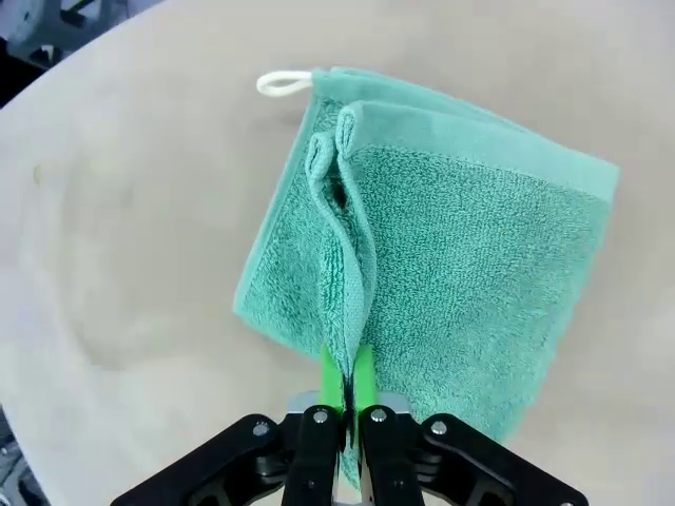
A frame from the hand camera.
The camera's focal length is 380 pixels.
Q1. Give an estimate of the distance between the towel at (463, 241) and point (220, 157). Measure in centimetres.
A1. Roughly 15.8 cm

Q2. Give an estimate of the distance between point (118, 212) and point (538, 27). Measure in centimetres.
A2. Roughly 31.8 cm

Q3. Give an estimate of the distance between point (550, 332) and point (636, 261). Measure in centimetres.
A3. Roughly 7.6 cm

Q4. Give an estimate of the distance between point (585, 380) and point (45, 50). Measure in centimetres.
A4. Roughly 188.3 cm

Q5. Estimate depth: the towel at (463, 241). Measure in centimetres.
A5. Roughly 17.5 cm

